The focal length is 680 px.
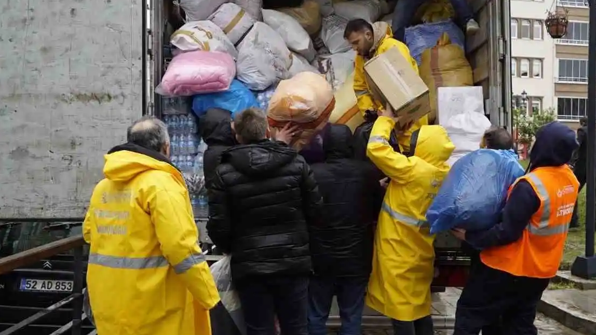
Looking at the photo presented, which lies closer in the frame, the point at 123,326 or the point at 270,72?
the point at 123,326

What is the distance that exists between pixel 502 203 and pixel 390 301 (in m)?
0.89

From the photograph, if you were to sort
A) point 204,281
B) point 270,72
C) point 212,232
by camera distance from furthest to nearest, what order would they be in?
point 270,72, point 212,232, point 204,281

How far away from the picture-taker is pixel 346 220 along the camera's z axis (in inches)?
156

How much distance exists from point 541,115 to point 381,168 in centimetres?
3791

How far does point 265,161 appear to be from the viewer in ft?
11.1

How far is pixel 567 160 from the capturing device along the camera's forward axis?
3.40 m

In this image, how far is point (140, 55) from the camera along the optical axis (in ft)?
13.0

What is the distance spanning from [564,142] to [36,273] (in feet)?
11.7

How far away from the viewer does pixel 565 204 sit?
133 inches

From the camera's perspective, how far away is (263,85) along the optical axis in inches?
202

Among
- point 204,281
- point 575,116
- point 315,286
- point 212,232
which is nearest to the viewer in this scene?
point 204,281

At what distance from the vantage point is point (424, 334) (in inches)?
162

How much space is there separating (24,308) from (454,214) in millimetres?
2972

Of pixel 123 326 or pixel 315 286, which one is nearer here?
pixel 123 326

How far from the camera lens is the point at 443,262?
429cm

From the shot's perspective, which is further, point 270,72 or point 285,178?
point 270,72

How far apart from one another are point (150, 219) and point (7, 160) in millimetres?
1448

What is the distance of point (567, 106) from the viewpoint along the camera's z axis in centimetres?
4346

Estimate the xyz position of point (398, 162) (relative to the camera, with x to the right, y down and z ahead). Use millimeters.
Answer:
(562, -26, 3810)

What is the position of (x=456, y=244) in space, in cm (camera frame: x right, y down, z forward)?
(98, 48, 419)

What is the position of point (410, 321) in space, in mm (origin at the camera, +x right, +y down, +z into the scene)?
(649, 887, 3939)

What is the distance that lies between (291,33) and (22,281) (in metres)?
2.72
